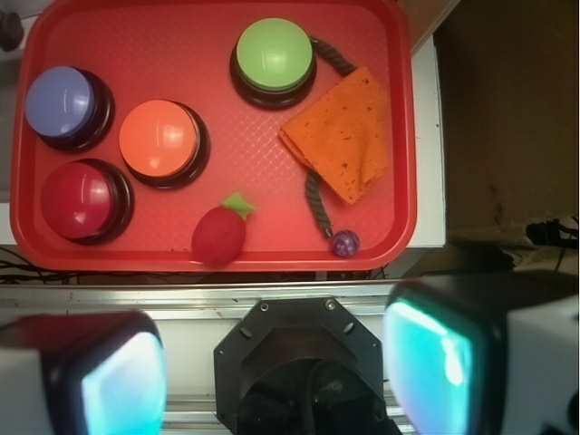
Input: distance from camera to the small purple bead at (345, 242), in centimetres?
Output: Maybe 28.1 cm.
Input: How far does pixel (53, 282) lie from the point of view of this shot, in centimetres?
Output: Pixel (53, 282) sits about 28.2 cm away.
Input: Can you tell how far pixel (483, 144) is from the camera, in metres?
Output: Around 0.314 m.
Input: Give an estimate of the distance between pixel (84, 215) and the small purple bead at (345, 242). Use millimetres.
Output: roughly 238 mm
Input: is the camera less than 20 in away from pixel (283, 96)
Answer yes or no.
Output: yes
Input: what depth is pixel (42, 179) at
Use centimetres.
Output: Pixel (42, 179) sits about 28.7 cm away.
